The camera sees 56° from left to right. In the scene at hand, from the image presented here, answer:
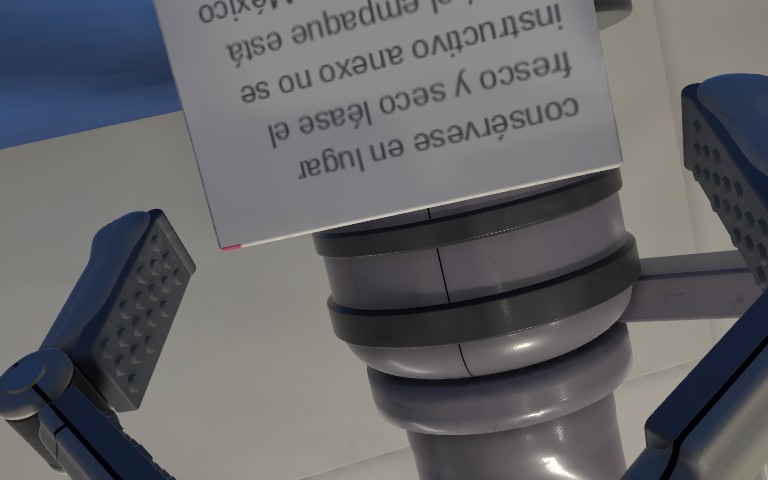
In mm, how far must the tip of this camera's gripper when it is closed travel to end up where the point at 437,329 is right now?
195

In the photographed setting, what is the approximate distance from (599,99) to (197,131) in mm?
67

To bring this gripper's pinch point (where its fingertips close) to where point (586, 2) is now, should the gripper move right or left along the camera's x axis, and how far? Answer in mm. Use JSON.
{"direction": "right", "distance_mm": 26}

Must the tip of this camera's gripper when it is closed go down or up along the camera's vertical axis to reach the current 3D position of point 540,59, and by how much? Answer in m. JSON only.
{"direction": "up", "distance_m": 0.018}

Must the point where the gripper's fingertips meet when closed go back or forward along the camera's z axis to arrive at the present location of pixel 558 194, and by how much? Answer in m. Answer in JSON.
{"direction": "forward", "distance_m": 0.183}

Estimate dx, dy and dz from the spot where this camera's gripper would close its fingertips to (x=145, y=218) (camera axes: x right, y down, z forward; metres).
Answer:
(-0.049, 0.006, 0.001)

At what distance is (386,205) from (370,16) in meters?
0.031

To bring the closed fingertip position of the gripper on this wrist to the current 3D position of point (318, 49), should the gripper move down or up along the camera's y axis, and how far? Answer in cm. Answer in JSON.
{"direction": "up", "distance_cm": 2.1}

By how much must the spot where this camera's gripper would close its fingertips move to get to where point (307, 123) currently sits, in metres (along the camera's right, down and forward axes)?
(-0.018, -0.009, -0.009)

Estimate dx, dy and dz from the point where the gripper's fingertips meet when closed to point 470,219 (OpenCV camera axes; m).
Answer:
(0.032, 0.002, 0.176)

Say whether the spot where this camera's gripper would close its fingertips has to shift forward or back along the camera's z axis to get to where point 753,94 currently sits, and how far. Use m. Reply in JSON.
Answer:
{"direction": "back", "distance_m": 0.024}

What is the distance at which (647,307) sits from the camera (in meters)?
0.354

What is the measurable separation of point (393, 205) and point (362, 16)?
0.031m

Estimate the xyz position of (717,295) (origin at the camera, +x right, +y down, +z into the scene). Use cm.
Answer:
(15.6, 2.6, 33.4)

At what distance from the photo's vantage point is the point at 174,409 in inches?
34.74

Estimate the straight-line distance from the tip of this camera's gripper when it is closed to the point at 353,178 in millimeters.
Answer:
14

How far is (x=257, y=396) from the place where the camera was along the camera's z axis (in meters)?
0.898

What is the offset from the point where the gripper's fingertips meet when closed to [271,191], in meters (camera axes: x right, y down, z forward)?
(-0.025, 0.002, -0.006)

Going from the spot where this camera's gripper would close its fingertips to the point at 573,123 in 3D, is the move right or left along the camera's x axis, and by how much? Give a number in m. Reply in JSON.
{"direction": "right", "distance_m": 0.025}

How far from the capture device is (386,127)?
117 mm
